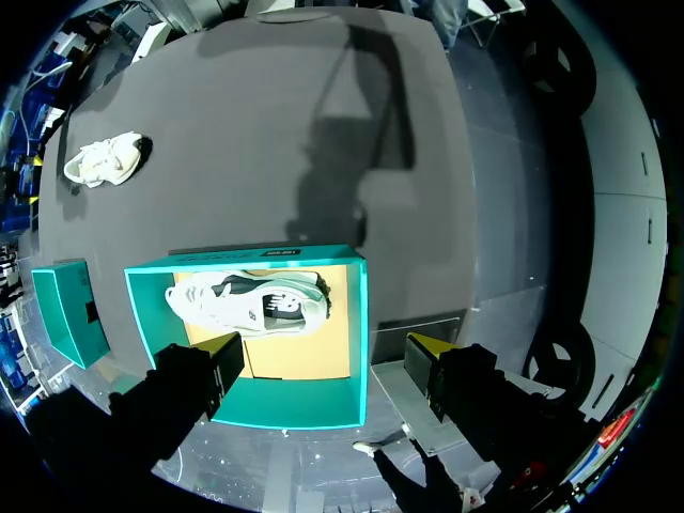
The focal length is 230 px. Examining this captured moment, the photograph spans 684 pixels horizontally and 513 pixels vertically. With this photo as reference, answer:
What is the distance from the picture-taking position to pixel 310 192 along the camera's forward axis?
15.17 inches

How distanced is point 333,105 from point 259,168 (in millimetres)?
185

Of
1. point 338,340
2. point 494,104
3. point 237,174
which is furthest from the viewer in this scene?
point 494,104

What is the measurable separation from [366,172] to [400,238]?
13.6cm

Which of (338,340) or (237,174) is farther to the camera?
(338,340)

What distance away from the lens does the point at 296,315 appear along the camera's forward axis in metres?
0.35

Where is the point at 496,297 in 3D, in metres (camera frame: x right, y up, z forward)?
(1.178, -0.312, 1.299)

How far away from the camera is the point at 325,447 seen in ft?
1.61

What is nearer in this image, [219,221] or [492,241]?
[219,221]

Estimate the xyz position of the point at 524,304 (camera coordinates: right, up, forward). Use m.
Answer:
(1.582, -0.411, 1.337)

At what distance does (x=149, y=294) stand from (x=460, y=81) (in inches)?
74.74

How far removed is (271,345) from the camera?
417 millimetres

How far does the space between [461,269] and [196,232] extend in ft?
1.79

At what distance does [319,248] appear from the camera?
36.2 cm

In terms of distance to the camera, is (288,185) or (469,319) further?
(469,319)

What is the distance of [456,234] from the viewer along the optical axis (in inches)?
16.26

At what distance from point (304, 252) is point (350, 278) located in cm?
10.2

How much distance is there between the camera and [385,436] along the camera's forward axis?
491 millimetres

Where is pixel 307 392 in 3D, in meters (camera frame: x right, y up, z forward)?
(-0.051, -0.277, 0.391)

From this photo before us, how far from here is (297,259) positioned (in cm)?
27.2

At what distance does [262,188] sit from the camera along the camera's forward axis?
1.243ft

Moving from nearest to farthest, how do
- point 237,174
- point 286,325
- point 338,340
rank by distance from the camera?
point 286,325 < point 237,174 < point 338,340

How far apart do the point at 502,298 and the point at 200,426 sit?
1.89 meters
